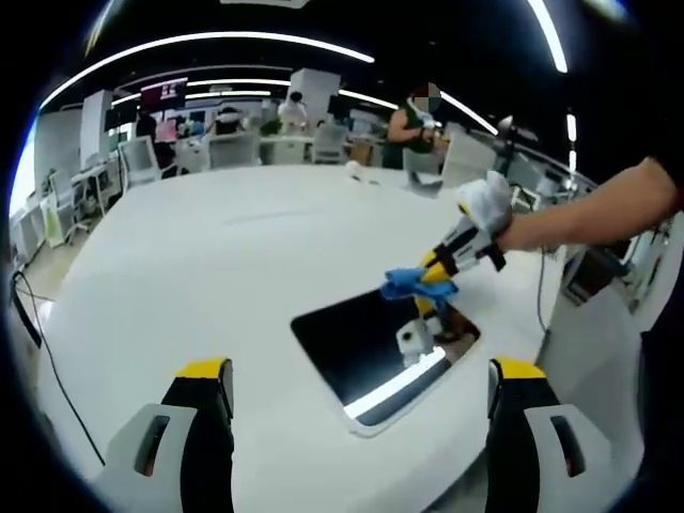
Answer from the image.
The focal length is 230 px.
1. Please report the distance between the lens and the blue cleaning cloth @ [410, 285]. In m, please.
0.344
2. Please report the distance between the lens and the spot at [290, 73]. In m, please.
3.936
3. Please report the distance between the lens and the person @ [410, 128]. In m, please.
1.320
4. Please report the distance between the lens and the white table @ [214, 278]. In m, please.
0.298
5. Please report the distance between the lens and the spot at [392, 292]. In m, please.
0.339
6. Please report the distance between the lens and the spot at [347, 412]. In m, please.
0.179
